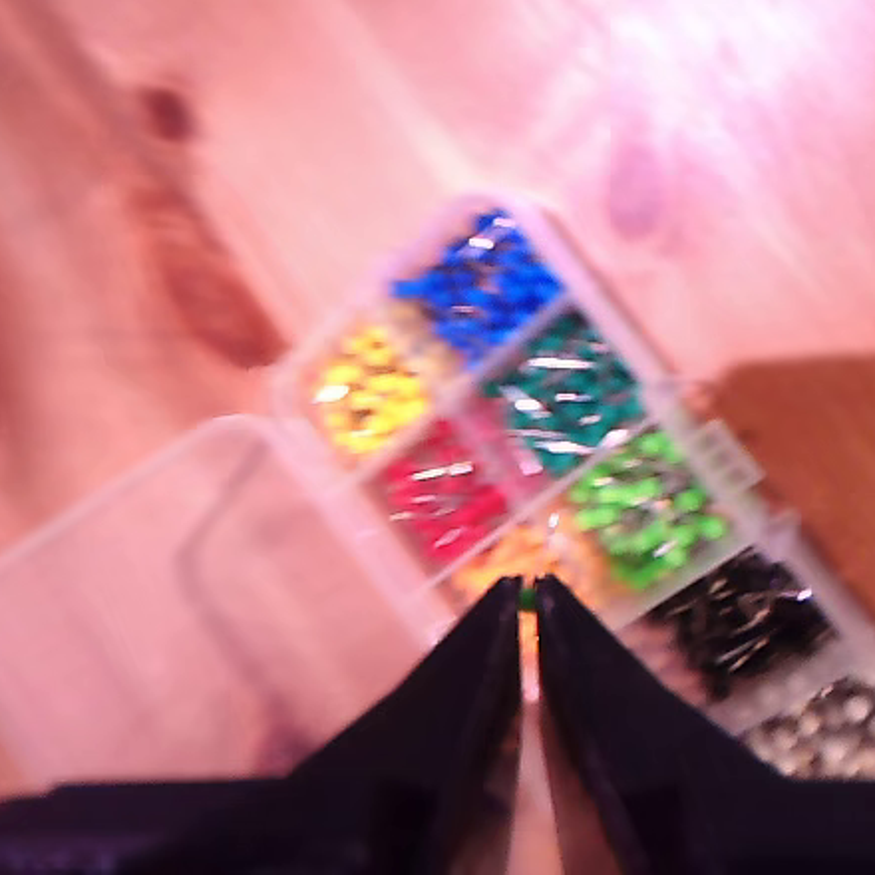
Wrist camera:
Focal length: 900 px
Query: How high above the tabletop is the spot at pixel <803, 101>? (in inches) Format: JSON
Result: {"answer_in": 0.0}
